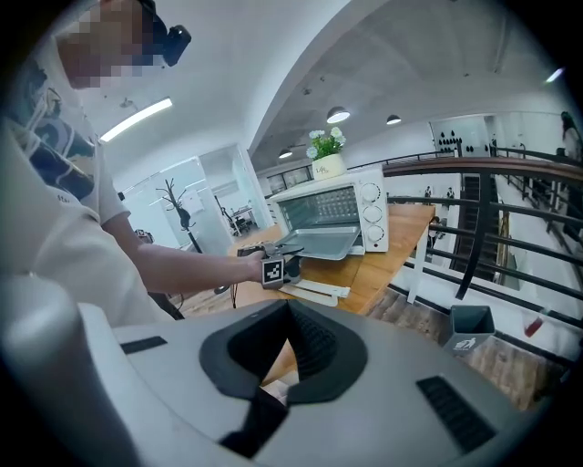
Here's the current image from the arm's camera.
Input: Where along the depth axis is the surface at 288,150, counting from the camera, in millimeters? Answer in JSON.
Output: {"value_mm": 4616}
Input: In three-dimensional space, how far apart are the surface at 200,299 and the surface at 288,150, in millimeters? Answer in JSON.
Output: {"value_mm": 5139}
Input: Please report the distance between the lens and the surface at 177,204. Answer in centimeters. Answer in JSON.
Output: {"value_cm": 148.5}
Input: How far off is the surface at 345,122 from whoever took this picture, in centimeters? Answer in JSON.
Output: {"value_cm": 391.1}
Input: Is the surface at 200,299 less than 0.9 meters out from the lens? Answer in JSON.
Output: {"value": false}
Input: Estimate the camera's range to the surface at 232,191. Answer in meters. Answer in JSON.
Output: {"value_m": 3.607}
